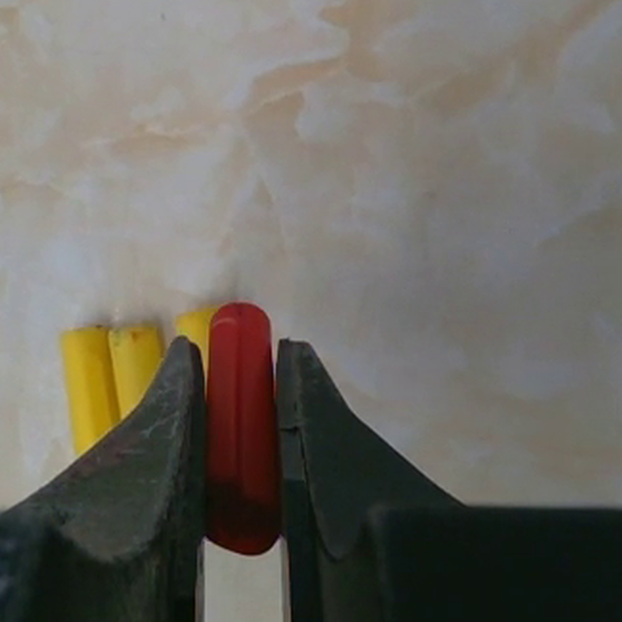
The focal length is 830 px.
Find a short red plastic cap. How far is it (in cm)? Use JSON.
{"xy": [242, 418], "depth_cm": 12.1}
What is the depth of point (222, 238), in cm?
18.6
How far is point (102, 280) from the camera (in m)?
0.198
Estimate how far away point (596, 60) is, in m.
0.156
